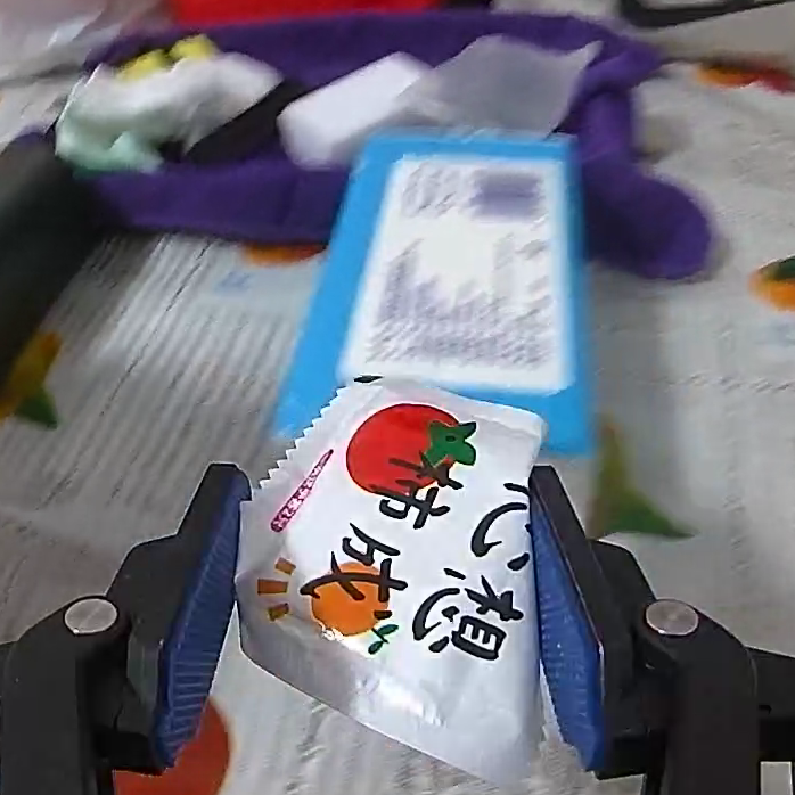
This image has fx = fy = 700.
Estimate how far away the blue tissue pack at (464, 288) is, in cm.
22.6
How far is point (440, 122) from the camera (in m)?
0.34
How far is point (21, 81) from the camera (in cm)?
55.8
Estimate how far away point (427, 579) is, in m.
0.10
